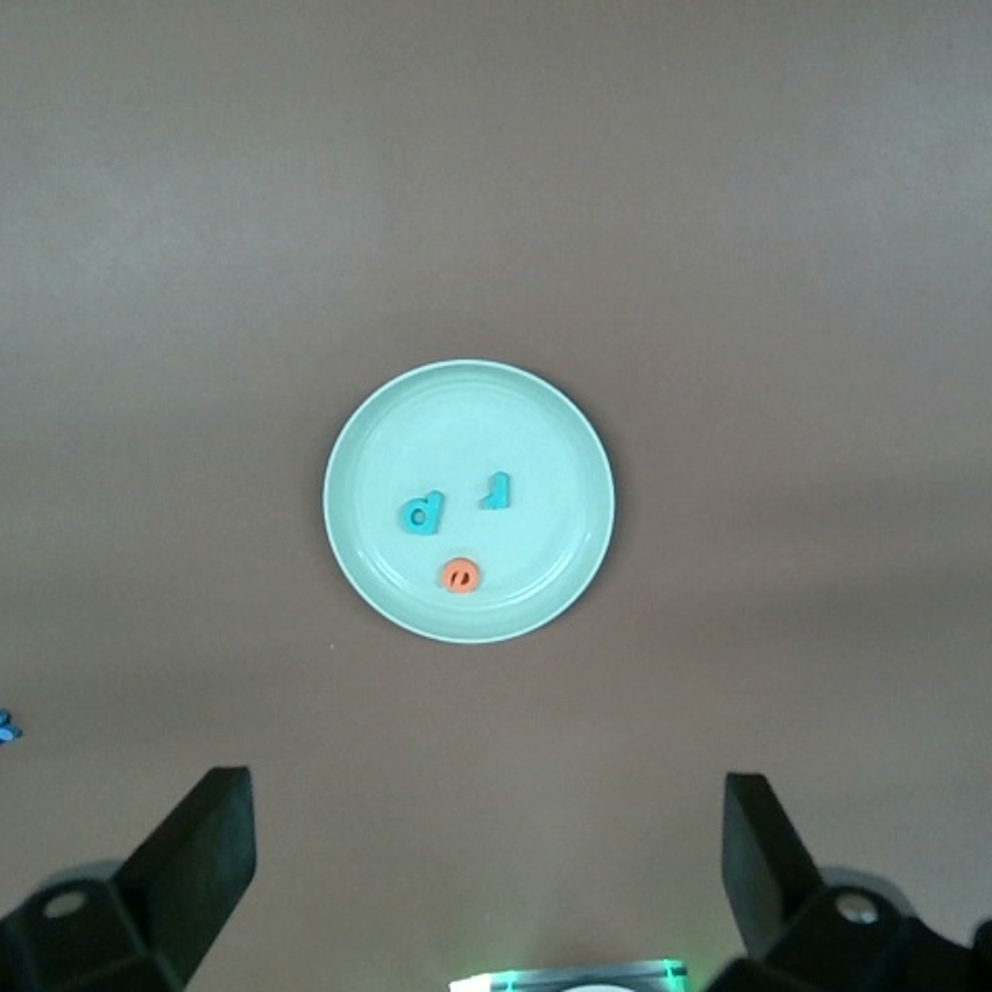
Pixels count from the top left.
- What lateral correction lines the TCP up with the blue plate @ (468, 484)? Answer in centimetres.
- Maybe 4.2 cm left.
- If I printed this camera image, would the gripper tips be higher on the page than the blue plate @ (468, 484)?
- No.
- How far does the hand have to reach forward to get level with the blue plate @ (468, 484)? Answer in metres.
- 0.409 m or so.
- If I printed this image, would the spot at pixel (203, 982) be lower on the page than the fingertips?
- Yes.
